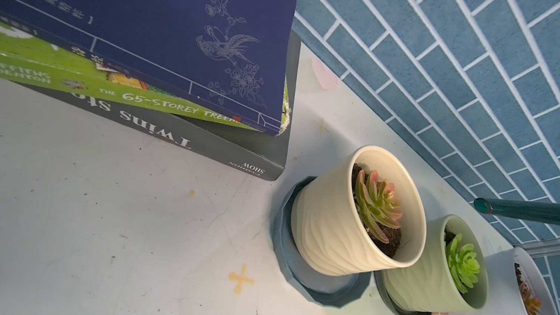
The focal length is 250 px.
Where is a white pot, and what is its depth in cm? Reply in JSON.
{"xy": [338, 249], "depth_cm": 20.9}
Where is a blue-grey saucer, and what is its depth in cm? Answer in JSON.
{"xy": [328, 290], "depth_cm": 26.2}
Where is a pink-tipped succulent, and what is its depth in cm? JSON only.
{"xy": [374, 197], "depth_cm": 22.1}
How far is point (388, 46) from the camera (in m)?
0.383
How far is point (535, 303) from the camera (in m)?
0.327
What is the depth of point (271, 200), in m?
0.259
